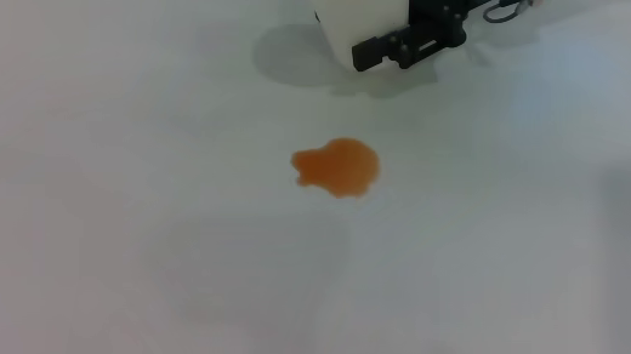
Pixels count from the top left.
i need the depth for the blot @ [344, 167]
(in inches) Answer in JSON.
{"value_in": 17.7}
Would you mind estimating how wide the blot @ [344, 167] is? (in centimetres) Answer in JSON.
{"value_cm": 5.1}
